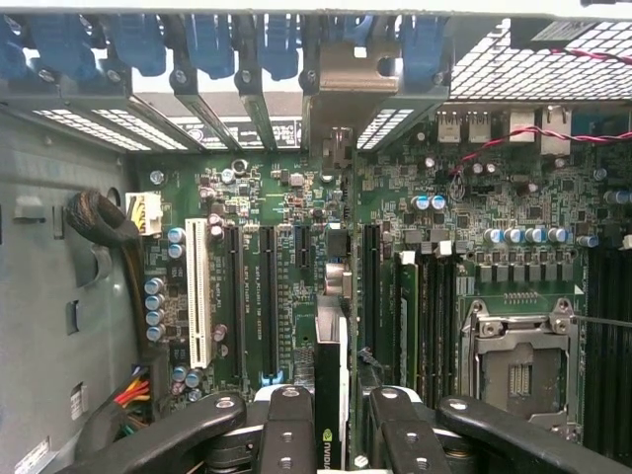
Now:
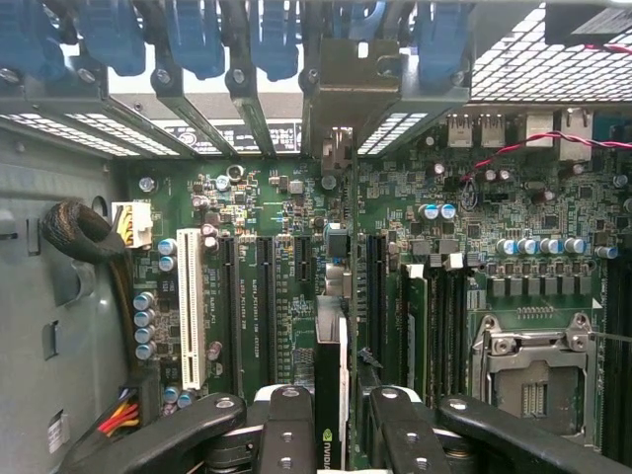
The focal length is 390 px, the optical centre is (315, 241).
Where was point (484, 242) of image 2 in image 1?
[472, 231]
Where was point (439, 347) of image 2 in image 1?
[431, 329]
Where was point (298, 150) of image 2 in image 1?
[298, 145]
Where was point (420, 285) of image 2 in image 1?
[411, 271]
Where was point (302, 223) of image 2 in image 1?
[302, 214]
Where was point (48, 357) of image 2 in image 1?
[70, 333]
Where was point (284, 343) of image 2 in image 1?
[285, 326]
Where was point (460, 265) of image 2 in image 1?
[449, 252]
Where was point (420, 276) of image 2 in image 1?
[411, 262]
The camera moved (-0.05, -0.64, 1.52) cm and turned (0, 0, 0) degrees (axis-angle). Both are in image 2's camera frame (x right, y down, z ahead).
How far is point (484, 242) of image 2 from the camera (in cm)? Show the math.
Match in image 1: (472, 231)
Lens distortion: small
Corrected for the turn = (472, 231) rotated by (0, 0, 0) degrees = (472, 231)
Parallax in x = 472 − 484 = -12 px
Pixels from centre = 472 − 315 = 157 px
Depth = (focal length × move right − pixels from centre × move ahead) ÷ parallax = (390 × (-0.05) − 157 × 1.52) ÷ (-12) = (-19.5 − 238.64) ÷ (-12) = -258.14 ÷ (-12) = 21.5 cm
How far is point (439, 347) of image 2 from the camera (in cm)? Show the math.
Match in image 1: (431, 329)
Lens distortion: small
Corrected for the turn = (431, 329) rotated by (0, 0, 0) degrees = (431, 329)
Parallax in y = 329 − 347 = -18 px
Pixels from centre = 329 − 241 = 88 px
Depth = (focal length × move down − pixels from centre × move ahead) ÷ parallax = (390 × (-0.64) − 88 × 1.52) ÷ (-18) = (-249.6 − 133.76) ÷ (-18) = -383.36 ÷ (-18) = 21.3 cm
